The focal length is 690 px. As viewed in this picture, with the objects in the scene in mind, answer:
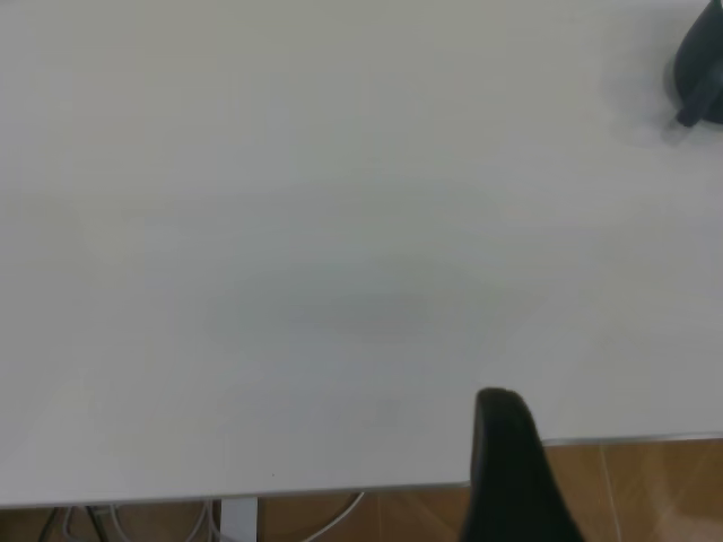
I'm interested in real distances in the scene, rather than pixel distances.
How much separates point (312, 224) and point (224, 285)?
0.080 m

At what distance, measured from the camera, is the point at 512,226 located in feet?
1.710

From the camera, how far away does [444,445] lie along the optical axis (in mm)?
447

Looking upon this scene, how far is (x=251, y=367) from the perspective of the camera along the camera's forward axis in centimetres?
47.1

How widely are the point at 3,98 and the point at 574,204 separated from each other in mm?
467

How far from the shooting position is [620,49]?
0.602 m

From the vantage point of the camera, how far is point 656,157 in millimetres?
550

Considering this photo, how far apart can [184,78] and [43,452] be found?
0.316m

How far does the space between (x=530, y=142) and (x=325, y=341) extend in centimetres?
23.4

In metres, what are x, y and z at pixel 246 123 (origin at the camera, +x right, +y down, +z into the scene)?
(-0.099, -0.127, 0.564)

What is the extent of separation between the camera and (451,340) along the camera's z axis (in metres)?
0.479

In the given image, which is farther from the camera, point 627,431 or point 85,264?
point 85,264

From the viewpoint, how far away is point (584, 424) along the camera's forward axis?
45.3 centimetres

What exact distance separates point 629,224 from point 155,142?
1.224ft

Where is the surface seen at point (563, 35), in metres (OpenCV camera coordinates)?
(0.169, -0.213, 0.608)

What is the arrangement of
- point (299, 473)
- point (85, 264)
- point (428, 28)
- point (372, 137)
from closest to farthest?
point (299, 473), point (85, 264), point (372, 137), point (428, 28)

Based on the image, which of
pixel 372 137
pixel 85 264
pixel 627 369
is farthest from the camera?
pixel 372 137

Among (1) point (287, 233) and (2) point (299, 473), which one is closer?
(2) point (299, 473)

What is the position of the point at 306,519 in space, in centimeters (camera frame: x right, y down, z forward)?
(-10.5, 40.5, 116.9)

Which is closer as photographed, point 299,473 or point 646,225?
point 299,473

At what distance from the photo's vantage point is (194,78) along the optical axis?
58.5 cm

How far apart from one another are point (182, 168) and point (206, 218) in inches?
2.00

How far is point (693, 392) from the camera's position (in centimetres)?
46.3
